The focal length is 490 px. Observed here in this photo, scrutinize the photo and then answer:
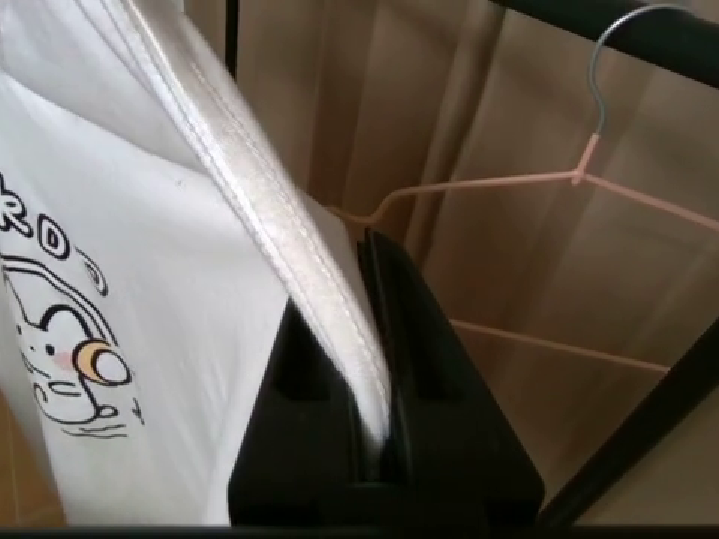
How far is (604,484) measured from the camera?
0.372 m

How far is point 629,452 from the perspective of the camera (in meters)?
0.346

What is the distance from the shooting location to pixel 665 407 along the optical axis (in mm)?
317

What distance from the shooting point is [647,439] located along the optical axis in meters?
0.334
